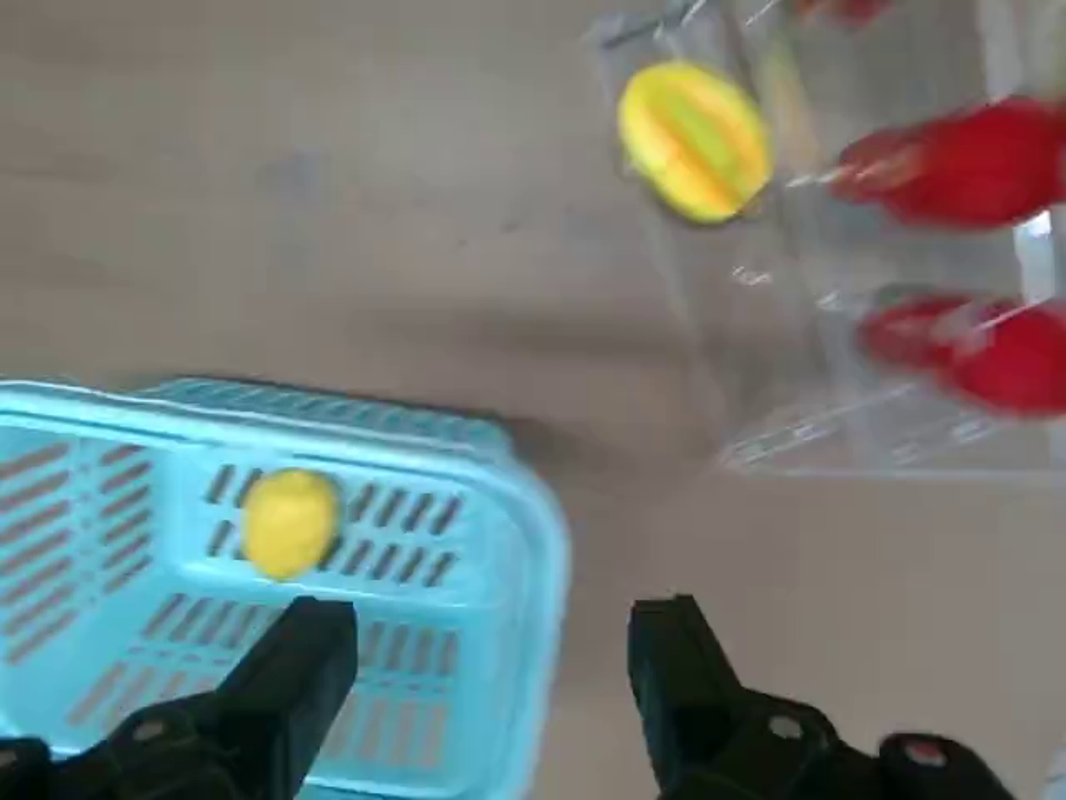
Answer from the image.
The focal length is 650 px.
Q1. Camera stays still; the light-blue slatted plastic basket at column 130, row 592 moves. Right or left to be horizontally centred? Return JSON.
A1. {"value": "right"}

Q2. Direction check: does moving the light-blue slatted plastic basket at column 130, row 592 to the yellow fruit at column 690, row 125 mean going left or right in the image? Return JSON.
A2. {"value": "right"}

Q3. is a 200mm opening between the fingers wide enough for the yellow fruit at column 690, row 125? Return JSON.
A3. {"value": true}

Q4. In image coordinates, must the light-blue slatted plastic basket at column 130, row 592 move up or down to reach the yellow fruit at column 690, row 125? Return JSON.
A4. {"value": "up"}

